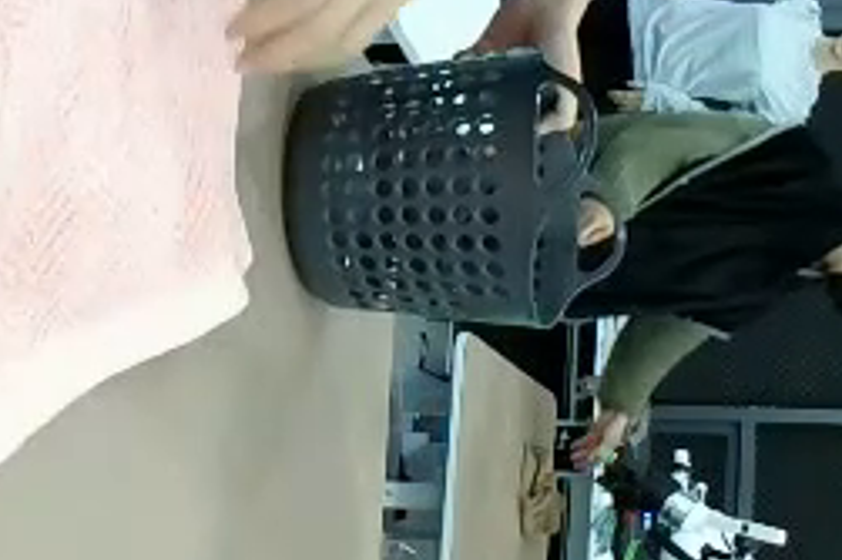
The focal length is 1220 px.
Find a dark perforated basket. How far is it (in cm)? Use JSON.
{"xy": [434, 199], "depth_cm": 89.6}
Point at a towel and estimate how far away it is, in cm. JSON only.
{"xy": [82, 243], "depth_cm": 58.0}
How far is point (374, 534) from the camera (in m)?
1.192
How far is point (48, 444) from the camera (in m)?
0.624
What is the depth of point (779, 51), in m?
3.122
